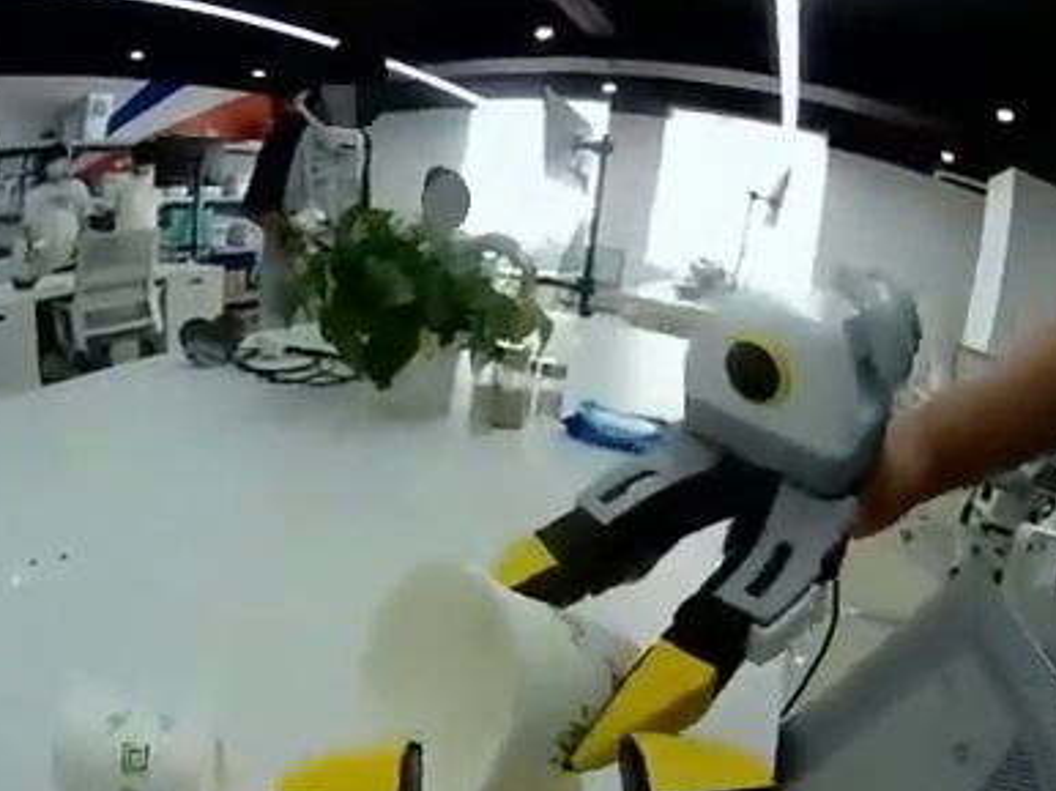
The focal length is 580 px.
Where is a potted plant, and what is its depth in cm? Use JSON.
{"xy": [403, 294], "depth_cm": 73.1}
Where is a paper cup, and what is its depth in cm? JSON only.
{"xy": [129, 759], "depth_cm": 21.2}
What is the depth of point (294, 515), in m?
0.563
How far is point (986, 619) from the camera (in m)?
0.253
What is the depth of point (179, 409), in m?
0.795
